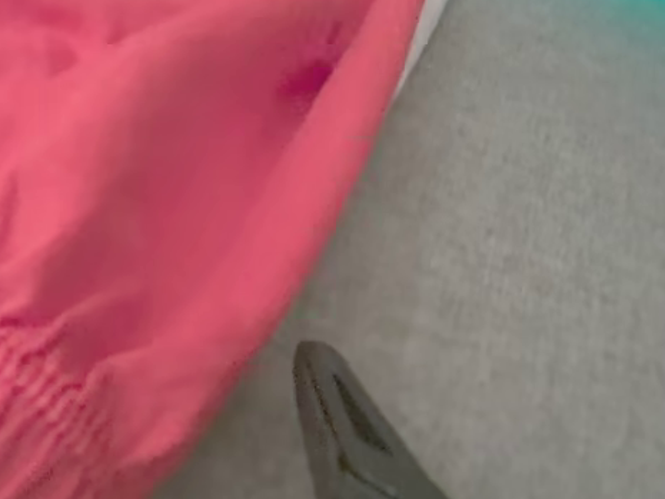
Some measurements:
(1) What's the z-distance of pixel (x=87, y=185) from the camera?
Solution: 10.3 cm.
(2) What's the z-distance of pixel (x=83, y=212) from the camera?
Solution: 10.1 cm.
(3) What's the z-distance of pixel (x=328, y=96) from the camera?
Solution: 16.2 cm.
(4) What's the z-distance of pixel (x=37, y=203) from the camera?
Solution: 9.9 cm.
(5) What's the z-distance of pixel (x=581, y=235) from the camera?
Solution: 15.5 cm.
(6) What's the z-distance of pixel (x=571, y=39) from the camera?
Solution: 21.5 cm.
